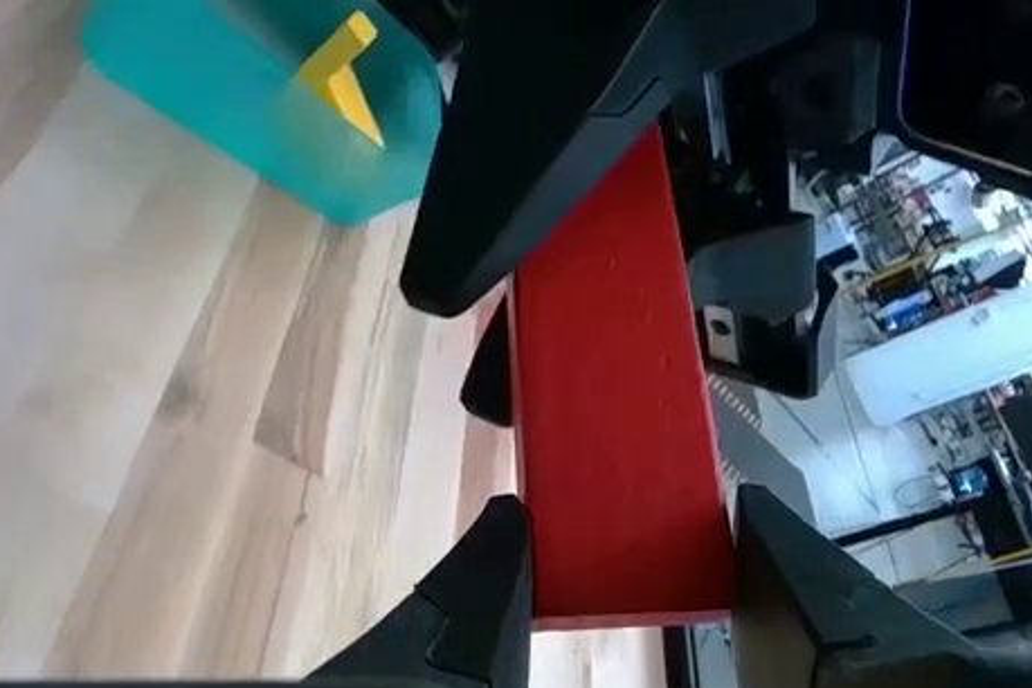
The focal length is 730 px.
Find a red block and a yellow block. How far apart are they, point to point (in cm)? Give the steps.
Red block: pixel (612, 401), depth ~ 10.9 cm
Yellow block: pixel (327, 70), depth ~ 41.3 cm
Difference in the image plane ~ 22.9 cm
Depth difference = 41.3 - 10.9 = 30.4 cm
Straight-line distance = sqrt(difference in the image plane**2 + depth difference**2) = sqrt(22.9**2 + 30.4**2) = 38.1 cm
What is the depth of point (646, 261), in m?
0.12
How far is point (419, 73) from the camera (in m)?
0.48
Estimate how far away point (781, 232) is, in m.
0.15
